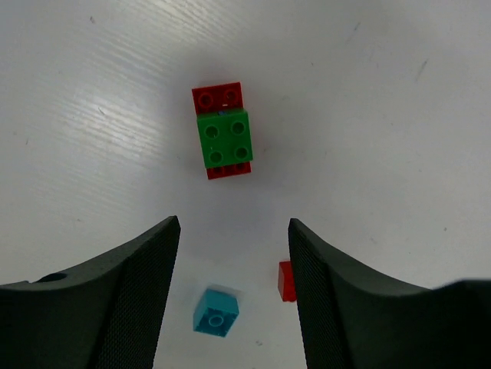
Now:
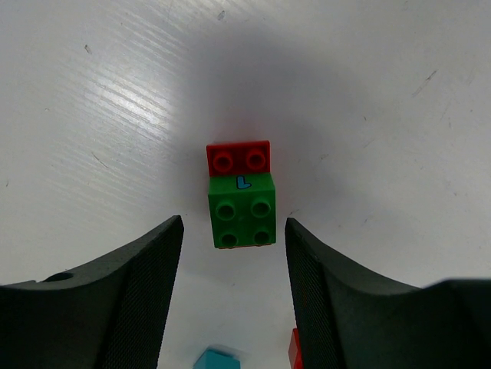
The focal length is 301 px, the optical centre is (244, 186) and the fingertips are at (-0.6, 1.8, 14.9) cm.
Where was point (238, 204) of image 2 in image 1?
[220, 125]
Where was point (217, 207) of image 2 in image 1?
[205, 129]
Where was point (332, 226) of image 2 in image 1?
[300, 157]
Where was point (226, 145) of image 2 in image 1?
[207, 87]
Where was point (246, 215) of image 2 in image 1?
[227, 134]
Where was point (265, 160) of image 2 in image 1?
[238, 95]
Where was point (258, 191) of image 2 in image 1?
[234, 115]
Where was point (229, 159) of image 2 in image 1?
[210, 97]
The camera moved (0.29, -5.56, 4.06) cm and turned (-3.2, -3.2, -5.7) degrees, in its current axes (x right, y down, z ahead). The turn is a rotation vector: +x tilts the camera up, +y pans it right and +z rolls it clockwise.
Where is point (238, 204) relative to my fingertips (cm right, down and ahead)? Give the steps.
Match in image 1: (220, 125)
Lens distortion: small
Corrected for the turn = (220, 125) rotated by (3.2, 3.2, 5.7) degrees = (244, 106)
Shift in y = 106 - 204 = -98 px
Pixels from centre = 106 - 186 = -80 px
Depth = (focal length * move down - pixels from centre * move ahead) / shift = (301 * (-5.56) - (-80) * 4.06) / (-98) = (-1673.56 - (-324.8)) / (-98) = -1348.76 / (-98) = 13.8 cm
Right of the camera = (x - centre x) * depth / focal length = (238 - 244) * 13.8 / 301 = -0.3 cm
Down from the camera = (y - centre y) * depth / focal length = (204 - 186) * 13.8 / 301 = 0.8 cm
From the fingertips = (right, down, depth) - fingertips = (-0.3, 0.8, 13.8) - (-0.6, 1.8, 14.9) = (0.3, -1.0, -1.1) cm
Between the fingers? maybe
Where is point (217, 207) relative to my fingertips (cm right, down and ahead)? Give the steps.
Match in image 1: (205, 129)
Lens distortion: small
Corrected for the turn = (205, 129) rotated by (3.2, 3.2, 5.7) degrees = (228, 109)
Shift in y = 109 - 207 = -98 px
Pixels from centre = 109 - 186 = -77 px
Depth = (focal length * move down - pixels from centre * move ahead) / shift = (301 * (-5.56) - (-77) * 4.06) / (-98) = (-1673.56 - (-312.62)) / (-98) = -1360.94 / (-98) = 13.9 cm
Right of the camera = (x - centre x) * depth / focal length = (217 - 244) * 13.9 / 301 = -1.2 cm
Down from the camera = (y - centre y) * depth / focal length = (207 - 186) * 13.9 / 301 = 1.0 cm
From the fingertips = (right, down, depth) - fingertips = (-1.2, 1.0, 13.9) - (-0.6, 1.8, 14.9) = (-0.6, -0.8, -1.0) cm
Between the fingers? maybe
